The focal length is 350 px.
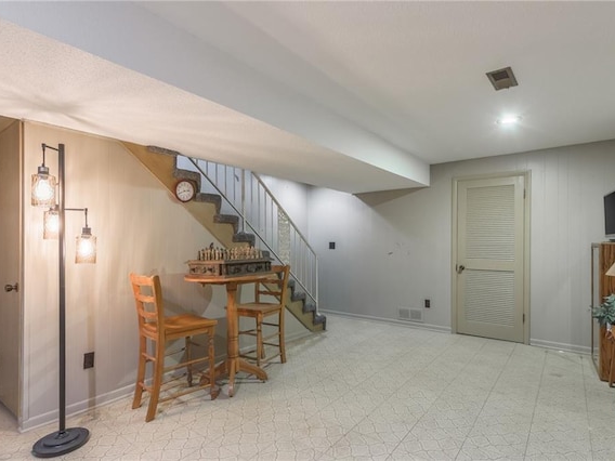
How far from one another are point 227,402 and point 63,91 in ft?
7.88

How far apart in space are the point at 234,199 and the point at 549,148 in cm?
413

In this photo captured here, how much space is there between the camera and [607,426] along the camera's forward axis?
7.92 feet

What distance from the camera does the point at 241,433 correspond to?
233 cm

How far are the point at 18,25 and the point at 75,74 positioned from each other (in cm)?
37

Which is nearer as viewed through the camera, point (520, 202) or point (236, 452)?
point (236, 452)

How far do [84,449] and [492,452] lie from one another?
8.17ft

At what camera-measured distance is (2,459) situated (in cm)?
207

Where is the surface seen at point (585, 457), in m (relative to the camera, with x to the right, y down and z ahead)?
(1.65, 1.34, 2.08)

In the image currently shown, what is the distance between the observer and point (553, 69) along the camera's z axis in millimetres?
2297

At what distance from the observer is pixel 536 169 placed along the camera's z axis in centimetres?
428

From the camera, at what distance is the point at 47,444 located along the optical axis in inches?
84.4

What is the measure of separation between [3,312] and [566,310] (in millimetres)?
5570

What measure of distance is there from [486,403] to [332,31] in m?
2.88

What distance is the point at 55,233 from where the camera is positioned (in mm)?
2375

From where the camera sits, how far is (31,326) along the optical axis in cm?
241

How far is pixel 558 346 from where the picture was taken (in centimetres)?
412

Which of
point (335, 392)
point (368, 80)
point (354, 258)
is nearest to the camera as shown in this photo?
point (368, 80)

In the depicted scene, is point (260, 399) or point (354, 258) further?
point (354, 258)

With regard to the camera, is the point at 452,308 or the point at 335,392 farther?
the point at 452,308

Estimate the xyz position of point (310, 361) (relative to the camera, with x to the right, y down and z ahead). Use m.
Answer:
(0.03, 1.41, 3.74)

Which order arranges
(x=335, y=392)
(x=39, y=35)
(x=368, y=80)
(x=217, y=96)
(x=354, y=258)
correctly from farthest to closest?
(x=354, y=258) > (x=335, y=392) > (x=368, y=80) > (x=217, y=96) > (x=39, y=35)

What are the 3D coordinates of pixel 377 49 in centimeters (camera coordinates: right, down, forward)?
(41, -106, 204)
